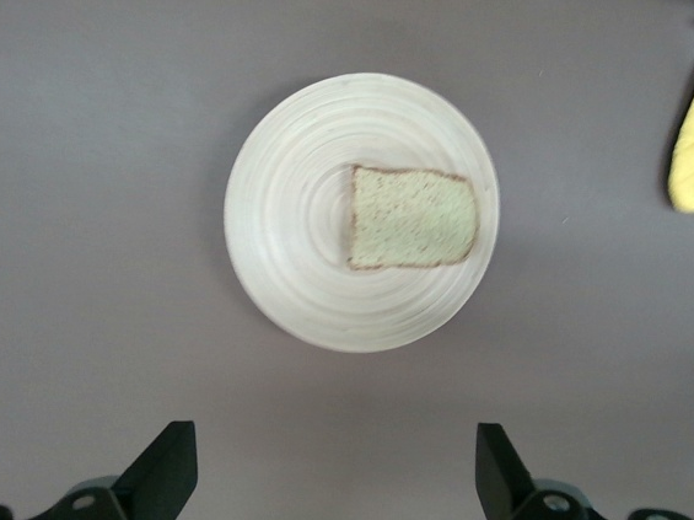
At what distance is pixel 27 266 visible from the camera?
0.52 meters

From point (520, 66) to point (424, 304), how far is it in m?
0.30

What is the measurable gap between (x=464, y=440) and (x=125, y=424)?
1.404 ft

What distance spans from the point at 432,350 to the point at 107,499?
1.732 feet

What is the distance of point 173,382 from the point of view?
0.56m

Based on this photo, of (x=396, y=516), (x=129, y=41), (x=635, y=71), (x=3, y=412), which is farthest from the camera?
(x=396, y=516)

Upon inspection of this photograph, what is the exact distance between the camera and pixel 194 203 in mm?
534

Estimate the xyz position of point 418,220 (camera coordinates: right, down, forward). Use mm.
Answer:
(80, -44, 533)

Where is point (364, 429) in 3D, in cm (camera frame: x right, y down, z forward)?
(2.3, 21.9, 60.9)

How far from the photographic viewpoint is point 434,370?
2.000 ft

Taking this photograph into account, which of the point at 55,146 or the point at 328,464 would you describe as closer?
the point at 55,146

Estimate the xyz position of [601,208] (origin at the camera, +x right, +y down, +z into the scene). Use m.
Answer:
(0.329, -0.067, 0.601)

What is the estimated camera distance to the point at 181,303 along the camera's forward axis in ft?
1.80

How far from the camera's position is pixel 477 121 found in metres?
0.56

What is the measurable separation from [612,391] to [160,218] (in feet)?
2.09

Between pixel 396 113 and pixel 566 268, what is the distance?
303 millimetres

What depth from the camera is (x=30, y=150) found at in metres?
0.50

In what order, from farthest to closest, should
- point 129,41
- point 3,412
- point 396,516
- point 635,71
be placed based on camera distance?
point 396,516
point 635,71
point 3,412
point 129,41

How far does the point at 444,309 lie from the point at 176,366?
1.055ft

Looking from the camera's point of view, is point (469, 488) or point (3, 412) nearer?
point (3, 412)

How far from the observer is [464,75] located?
551 mm

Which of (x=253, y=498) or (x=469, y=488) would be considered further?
(x=469, y=488)

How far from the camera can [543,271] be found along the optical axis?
606 mm
